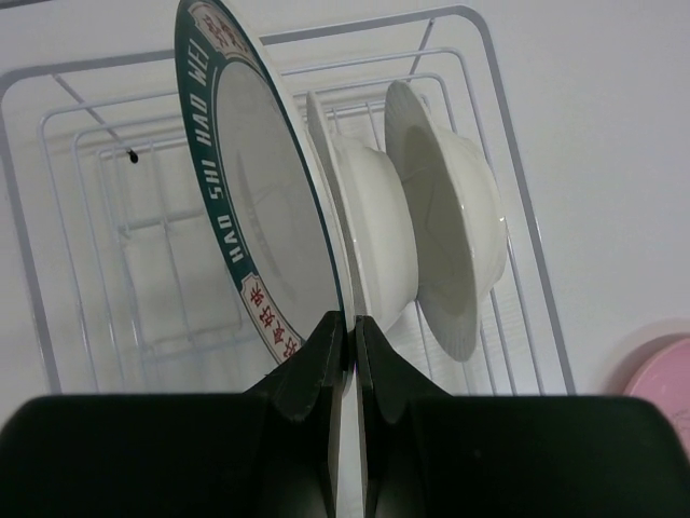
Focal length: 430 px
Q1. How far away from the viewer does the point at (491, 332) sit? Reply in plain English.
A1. Its depth is about 0.384 meters.

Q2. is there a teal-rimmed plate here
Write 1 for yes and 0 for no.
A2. 1

